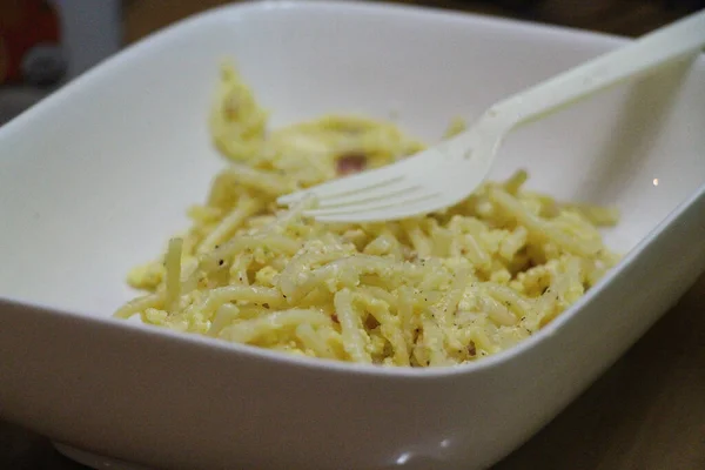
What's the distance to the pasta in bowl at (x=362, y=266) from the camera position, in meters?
0.34
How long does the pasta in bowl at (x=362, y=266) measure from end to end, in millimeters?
125
